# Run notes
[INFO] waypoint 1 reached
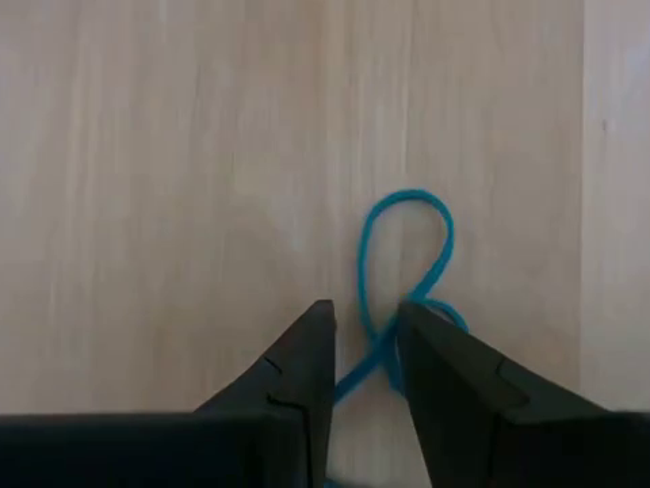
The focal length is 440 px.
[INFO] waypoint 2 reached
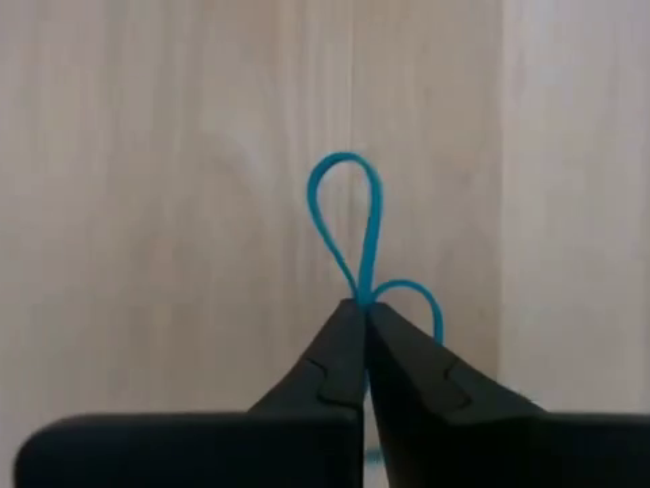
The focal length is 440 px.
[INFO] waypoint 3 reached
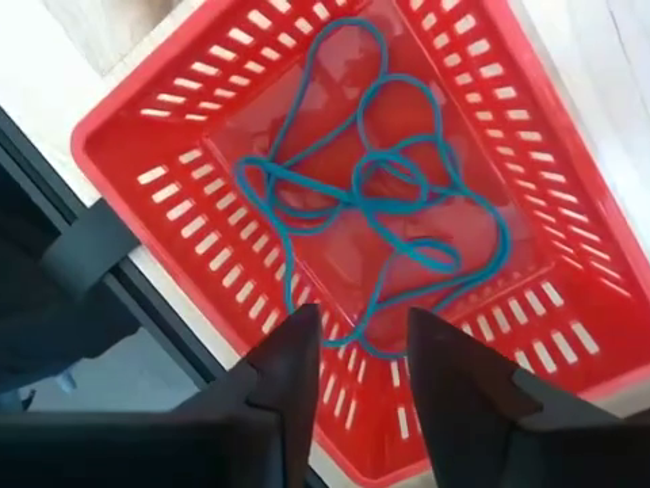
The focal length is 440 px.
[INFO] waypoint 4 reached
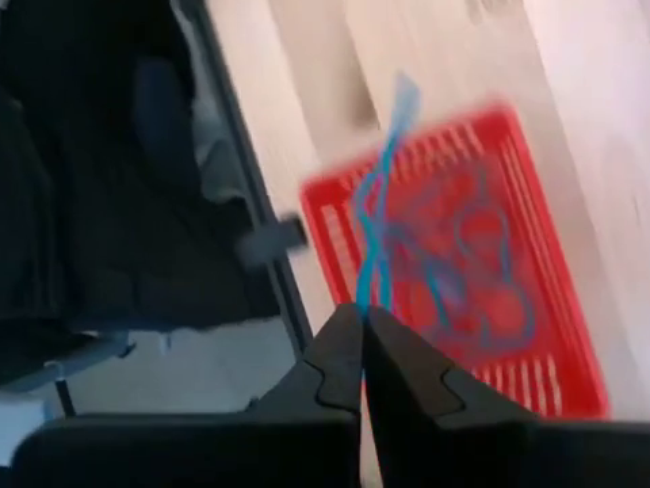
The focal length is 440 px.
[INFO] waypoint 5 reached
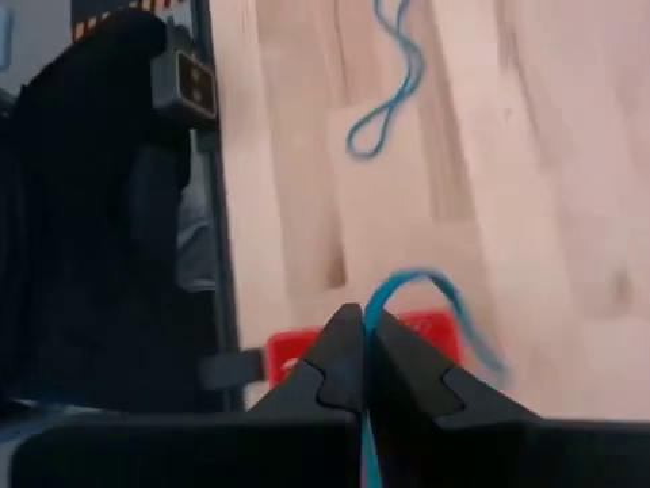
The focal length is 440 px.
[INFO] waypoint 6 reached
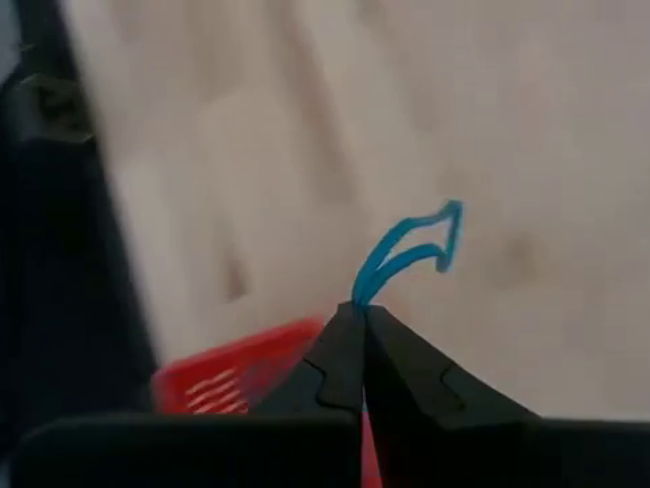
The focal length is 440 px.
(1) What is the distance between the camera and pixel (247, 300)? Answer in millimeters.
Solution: 290
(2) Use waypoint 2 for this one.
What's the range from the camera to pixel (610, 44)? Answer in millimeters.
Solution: 139
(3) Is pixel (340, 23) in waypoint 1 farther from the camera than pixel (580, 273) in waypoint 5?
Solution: no
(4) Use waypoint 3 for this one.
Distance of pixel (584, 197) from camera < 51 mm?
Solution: no
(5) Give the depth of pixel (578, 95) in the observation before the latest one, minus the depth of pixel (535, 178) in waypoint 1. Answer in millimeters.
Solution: 159
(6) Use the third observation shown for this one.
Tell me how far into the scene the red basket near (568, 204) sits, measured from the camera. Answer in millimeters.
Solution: 126
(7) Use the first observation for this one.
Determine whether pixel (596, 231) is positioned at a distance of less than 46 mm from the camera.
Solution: no
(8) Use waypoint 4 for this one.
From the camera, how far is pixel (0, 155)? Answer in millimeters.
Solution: 590
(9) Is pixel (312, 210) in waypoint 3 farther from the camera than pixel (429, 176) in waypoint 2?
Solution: yes
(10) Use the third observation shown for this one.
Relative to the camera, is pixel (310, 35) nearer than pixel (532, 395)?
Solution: no
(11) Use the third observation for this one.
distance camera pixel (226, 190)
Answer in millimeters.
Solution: 171
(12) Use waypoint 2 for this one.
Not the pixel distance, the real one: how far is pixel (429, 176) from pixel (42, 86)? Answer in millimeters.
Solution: 120
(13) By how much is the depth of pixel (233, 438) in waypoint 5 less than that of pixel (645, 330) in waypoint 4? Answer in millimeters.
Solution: 193
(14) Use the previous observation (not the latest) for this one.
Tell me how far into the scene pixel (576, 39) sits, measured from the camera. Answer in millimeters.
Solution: 279
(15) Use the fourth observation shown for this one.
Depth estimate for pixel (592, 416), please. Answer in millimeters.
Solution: 192
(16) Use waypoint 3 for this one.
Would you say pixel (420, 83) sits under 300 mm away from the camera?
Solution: yes
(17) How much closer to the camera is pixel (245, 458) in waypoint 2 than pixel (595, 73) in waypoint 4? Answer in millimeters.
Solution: 188
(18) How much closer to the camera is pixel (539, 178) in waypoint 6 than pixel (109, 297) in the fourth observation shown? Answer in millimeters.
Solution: 387
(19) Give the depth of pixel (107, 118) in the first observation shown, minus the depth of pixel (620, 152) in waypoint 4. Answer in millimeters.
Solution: -105
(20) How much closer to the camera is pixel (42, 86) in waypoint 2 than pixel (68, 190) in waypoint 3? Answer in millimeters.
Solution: 62
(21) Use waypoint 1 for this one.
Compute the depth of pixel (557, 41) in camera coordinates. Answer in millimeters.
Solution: 118
